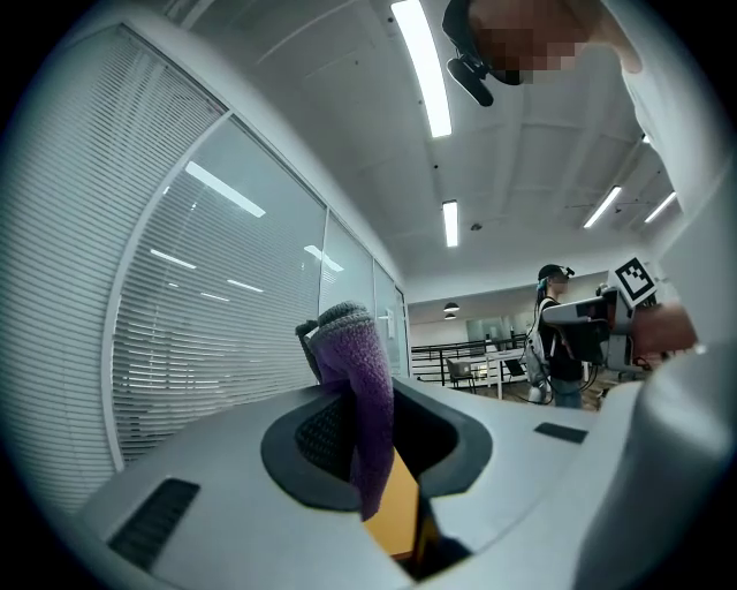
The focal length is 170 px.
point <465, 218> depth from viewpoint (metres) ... 3.4
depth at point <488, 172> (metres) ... 2.4
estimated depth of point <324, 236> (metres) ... 1.5
